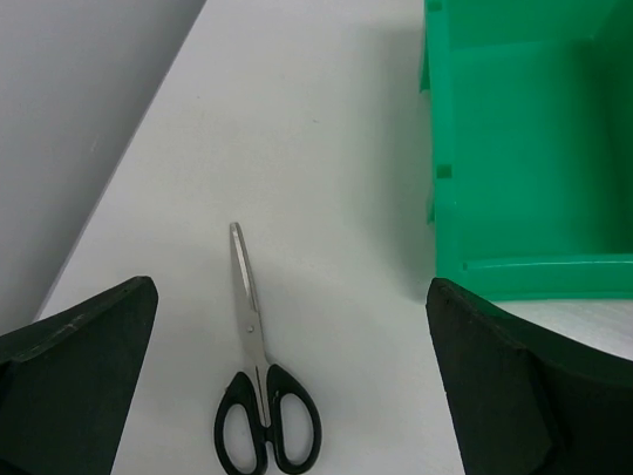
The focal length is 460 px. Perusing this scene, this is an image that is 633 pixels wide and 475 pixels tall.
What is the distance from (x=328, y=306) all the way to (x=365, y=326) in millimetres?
25

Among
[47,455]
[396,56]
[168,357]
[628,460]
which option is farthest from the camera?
[396,56]

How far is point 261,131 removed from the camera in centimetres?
31.8

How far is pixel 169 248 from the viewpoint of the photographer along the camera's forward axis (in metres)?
0.31

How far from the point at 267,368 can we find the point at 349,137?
0.16 m

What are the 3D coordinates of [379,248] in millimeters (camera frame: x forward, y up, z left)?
(283, -7, -38)

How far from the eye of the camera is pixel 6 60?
1.036 feet

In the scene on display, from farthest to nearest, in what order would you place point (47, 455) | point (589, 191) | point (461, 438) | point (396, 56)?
point (396, 56), point (589, 191), point (461, 438), point (47, 455)

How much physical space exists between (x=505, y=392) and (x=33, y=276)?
1.430 ft

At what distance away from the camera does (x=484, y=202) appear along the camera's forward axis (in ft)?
0.90

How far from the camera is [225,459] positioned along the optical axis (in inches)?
10.39

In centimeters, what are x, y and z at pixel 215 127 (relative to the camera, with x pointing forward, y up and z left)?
(32.6, 7.9, 7.3)

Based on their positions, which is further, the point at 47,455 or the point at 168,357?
the point at 168,357

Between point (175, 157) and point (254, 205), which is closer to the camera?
point (254, 205)

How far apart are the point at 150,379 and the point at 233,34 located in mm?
253

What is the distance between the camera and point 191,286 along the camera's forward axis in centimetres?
30.0

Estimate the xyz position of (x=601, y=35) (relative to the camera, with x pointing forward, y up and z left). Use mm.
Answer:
(270, 119, -168)

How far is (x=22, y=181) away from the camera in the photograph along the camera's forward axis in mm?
365

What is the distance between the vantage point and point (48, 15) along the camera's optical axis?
1.087 ft

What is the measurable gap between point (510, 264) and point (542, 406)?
153 mm

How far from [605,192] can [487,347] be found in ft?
0.68

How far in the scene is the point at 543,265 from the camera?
0.22 m

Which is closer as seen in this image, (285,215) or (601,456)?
(601,456)
